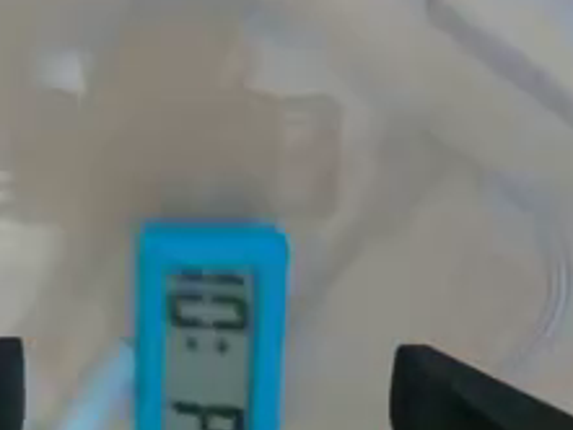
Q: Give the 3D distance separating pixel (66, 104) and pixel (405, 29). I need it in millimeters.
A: 84 mm
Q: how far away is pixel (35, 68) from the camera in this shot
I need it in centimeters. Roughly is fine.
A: 20 cm
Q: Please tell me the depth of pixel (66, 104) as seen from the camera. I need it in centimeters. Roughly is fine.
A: 20 cm
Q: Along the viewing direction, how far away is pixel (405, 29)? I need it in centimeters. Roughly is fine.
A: 21 cm
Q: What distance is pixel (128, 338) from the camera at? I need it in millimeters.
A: 215 mm
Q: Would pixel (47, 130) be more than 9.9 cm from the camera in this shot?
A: yes
